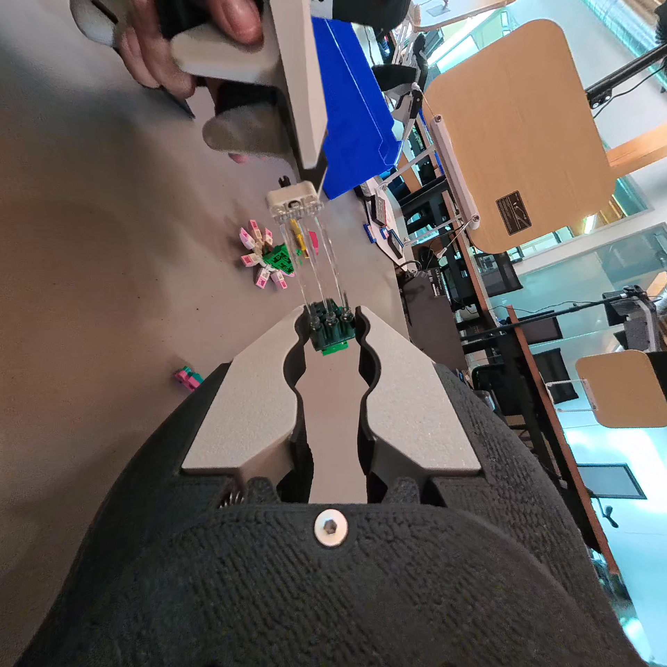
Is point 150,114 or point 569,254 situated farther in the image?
point 569,254

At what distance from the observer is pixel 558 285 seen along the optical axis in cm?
337.8

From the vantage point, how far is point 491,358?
3696 mm

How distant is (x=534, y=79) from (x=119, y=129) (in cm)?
64.4

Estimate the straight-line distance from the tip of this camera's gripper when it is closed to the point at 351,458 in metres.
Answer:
0.177

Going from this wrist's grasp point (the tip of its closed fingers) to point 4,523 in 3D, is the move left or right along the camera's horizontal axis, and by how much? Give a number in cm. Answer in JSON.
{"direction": "left", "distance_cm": 11.4}

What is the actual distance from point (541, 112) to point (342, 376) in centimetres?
58.5

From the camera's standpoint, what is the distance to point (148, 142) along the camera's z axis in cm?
19.3

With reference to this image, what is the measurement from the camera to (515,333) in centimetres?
155.5

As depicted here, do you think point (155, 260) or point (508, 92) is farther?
point (508, 92)

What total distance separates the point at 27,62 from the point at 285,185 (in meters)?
0.153

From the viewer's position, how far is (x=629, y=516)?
2.589 m

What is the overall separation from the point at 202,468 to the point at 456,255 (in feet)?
7.520

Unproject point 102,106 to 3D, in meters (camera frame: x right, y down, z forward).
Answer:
(-0.143, -0.141, 0.174)

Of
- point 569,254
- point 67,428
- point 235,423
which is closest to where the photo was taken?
point 235,423

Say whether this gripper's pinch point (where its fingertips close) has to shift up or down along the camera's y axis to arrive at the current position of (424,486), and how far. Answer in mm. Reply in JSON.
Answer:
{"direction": "down", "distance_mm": 49}

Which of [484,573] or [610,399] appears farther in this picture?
[610,399]

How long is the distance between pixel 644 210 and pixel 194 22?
4609 millimetres

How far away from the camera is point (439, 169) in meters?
2.216

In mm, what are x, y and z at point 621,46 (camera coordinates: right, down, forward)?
(3507, -3503, 3410)

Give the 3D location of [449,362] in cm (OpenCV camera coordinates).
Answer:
(24.2, 6.0, 58.4)

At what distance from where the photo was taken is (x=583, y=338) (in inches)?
121.20

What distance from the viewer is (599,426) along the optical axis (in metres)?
2.847

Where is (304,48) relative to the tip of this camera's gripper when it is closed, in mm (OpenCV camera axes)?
(-11, -98, -44)

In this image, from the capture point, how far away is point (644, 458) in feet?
8.629

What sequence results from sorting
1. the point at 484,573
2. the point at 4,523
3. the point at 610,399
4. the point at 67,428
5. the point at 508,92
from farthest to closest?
the point at 610,399
the point at 508,92
the point at 67,428
the point at 4,523
the point at 484,573

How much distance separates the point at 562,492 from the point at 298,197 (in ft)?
5.837
